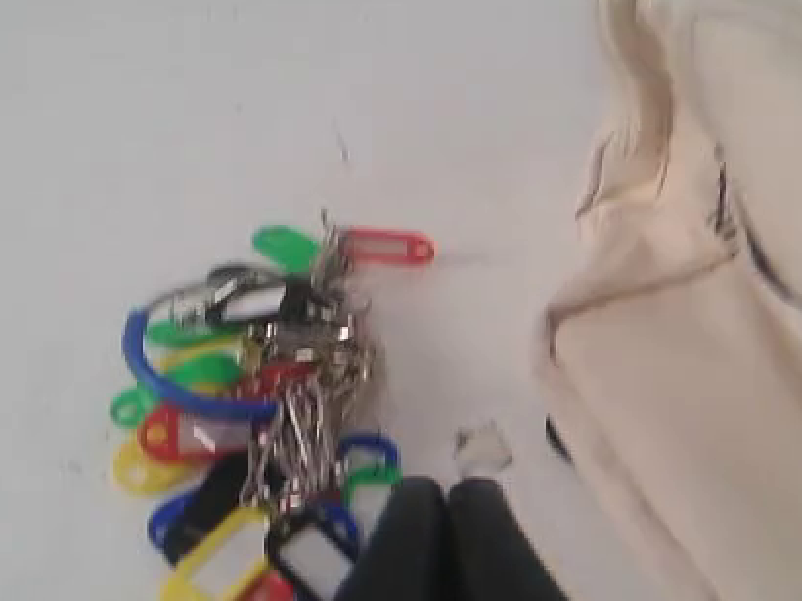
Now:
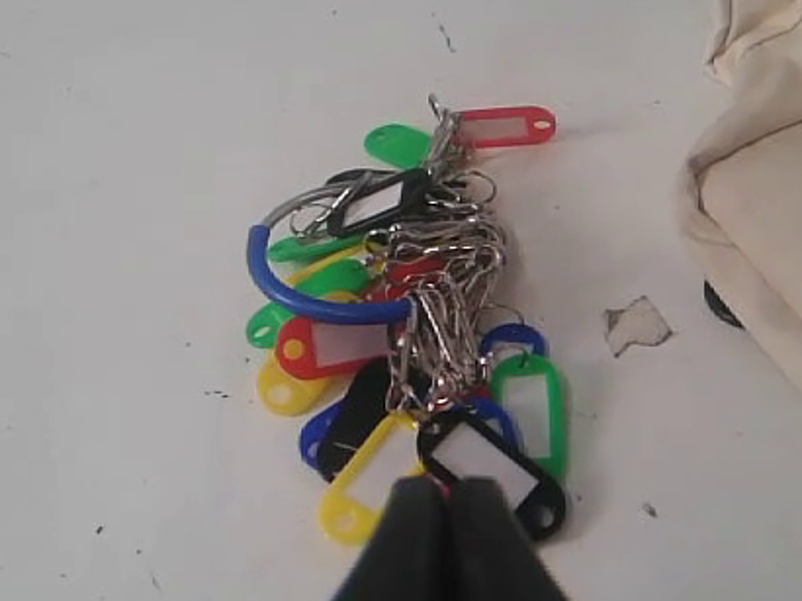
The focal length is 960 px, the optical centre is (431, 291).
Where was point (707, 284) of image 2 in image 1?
[548, 419]
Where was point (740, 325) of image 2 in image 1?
[571, 461]
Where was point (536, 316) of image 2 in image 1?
[393, 429]
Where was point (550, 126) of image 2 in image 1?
[429, 252]
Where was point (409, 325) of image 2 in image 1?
[273, 425]
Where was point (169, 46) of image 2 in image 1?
[71, 106]
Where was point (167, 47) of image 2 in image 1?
[69, 108]
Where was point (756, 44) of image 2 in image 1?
[616, 211]
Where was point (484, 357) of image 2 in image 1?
[339, 463]
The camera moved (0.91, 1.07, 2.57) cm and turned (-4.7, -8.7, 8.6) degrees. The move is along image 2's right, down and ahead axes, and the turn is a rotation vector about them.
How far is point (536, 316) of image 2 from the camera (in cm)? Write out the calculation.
Match in image 1: (393, 429)
Lens distortion: small
With the camera's turn undone = (393, 429) rotated by (4.7, 8.7, -8.6) degrees = (554, 343)
Parallax in y = 343 - 316 = 27 px
Pixels from centre = 343 - 291 = 52 px
Depth = (focal length × move down - pixels from centre × move ahead) / parallax = (960 × 1.07 - 52 × 2.57) / 27 = (1027.2 - 133.64) / 27 = 893.56 / 27 = 33.1 cm
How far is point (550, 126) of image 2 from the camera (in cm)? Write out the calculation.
Match in image 1: (429, 252)
Lens distortion: small
With the camera's turn undone = (429, 252) rotated by (4.7, 8.7, -8.6) degrees = (564, 162)
Parallax in y = 162 - 126 = 36 px
Pixels from centre = 162 - 291 = -129 px
Depth = (focal length × move down - pixels from centre × move ahead) / parallax = (960 × 1.07 - (-129) × 2.57) / 36 = (1027.2 - (-331.53)) / 36 = 1358.73 / 36 = 37.7 cm
